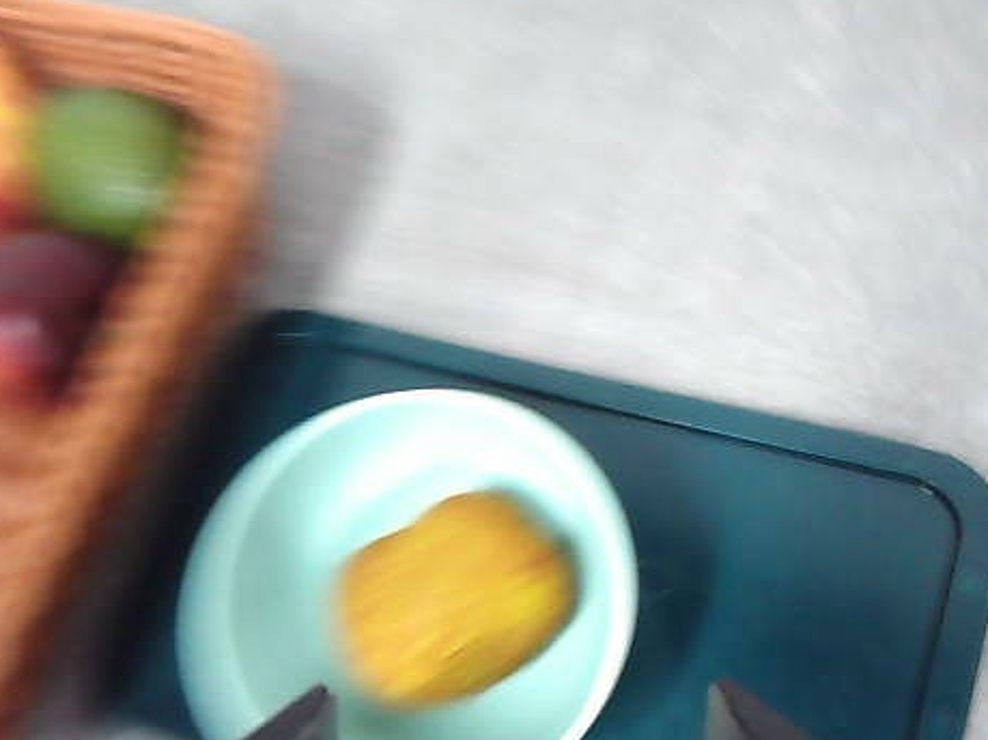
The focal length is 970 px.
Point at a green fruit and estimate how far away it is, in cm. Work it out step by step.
Position in the image: (106, 143)
Opposite edges: (86, 234), (121, 92)
Size in the image = √((121 - 86)² + (234 - 92)²) = 146 px
Real size ≈ 5.0 cm
Distance = focal length · real size / size in the image = 970 · 5.0 / 146 = 33.2 cm
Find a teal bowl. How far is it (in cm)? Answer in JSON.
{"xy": [360, 470], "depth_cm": 30.9}
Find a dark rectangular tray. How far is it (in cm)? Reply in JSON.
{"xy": [819, 562], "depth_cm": 29.8}
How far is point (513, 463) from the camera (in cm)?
29.4
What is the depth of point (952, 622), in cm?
28.2
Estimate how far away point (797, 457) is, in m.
0.310
